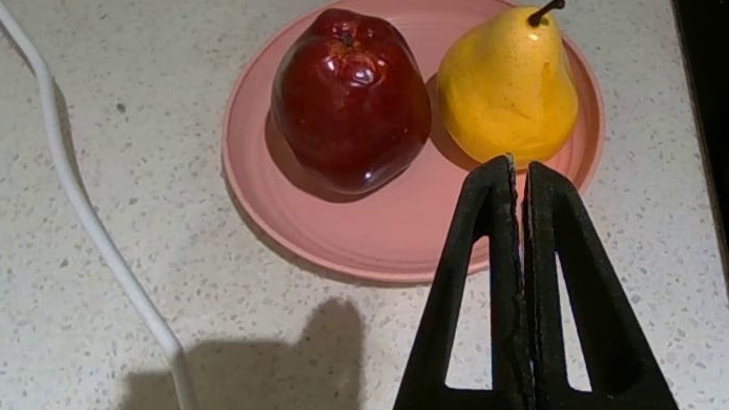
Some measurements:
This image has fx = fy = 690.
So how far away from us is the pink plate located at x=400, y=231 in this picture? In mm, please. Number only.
355
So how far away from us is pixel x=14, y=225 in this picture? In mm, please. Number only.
388
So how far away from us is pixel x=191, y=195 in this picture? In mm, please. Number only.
388
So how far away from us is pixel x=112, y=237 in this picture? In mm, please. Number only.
378
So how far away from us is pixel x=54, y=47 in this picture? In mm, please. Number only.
464
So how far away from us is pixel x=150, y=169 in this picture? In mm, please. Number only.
400
